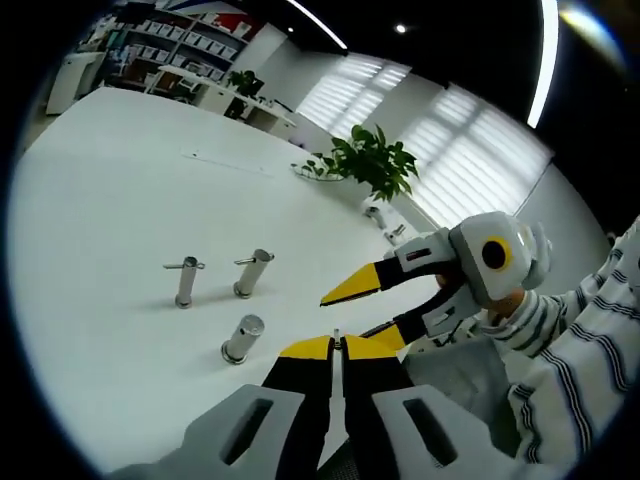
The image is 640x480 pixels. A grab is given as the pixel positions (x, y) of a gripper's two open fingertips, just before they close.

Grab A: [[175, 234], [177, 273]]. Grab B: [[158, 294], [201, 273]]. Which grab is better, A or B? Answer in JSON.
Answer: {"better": "B", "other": "finger_hits_object"}

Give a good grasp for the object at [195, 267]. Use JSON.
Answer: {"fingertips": [[160, 268], [203, 295]]}

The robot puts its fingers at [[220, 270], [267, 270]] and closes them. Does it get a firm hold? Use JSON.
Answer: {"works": true}

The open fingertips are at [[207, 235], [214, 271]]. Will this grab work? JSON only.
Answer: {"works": false, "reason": "misses"}

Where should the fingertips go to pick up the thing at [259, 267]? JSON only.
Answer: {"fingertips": [[244, 255], [257, 292]]}

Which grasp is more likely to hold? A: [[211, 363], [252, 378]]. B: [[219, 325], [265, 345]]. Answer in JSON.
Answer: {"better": "B", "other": "misses"}

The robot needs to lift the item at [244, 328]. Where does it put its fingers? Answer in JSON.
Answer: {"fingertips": [[214, 326], [269, 345]]}

